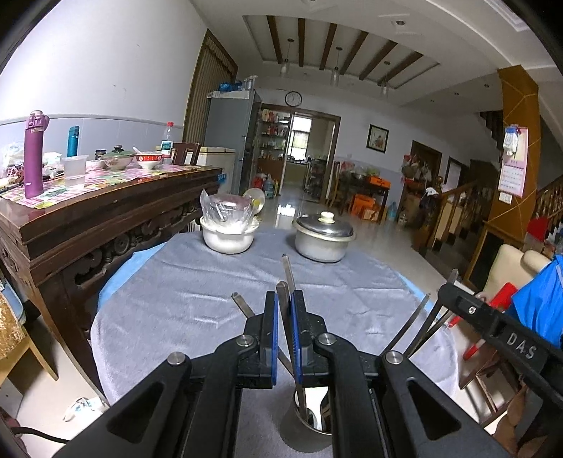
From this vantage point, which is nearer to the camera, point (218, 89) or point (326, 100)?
point (218, 89)

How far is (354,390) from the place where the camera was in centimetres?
5.1

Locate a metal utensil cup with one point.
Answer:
(309, 428)

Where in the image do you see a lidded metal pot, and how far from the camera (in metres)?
(323, 239), 0.638 metres

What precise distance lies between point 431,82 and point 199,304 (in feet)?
13.74

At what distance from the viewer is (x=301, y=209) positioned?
3944 millimetres

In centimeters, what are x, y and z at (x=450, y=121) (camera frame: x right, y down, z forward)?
(429.6, -281.6, 382.9)

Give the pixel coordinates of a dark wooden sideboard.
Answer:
(85, 217)

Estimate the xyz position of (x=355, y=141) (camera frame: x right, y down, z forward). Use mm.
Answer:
(1634, -1959, 4425)

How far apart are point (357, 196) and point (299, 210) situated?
1.39 metres

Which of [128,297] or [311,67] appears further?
[311,67]

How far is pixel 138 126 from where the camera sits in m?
1.46

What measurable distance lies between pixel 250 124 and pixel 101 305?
120.26 inches

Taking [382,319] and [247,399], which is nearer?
[247,399]

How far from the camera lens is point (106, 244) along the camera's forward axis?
398 millimetres

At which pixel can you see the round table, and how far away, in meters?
[174, 282], 0.452 meters

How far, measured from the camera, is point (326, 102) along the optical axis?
418.7 centimetres

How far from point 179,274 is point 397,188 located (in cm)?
521.9

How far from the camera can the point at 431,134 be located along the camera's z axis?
4.09m

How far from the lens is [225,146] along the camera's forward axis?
2885 millimetres

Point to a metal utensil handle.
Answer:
(289,274)

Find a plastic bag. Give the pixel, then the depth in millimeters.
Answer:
(228, 228), 592 millimeters

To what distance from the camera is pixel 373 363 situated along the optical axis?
0.07 metres
